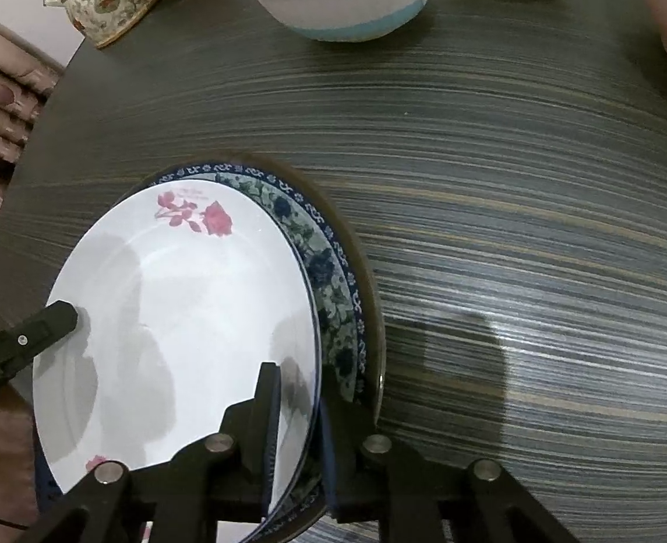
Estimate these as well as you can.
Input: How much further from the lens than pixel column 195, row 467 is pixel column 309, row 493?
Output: 42 mm
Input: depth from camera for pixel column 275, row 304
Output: 135 mm
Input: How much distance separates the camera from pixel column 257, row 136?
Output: 192 mm
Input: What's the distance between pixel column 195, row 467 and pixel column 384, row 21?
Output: 204 mm
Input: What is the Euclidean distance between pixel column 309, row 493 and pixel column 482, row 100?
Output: 189 mm
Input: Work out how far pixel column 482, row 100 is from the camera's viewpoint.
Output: 156 mm
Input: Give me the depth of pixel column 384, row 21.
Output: 154 mm
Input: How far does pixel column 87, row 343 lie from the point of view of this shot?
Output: 162 mm
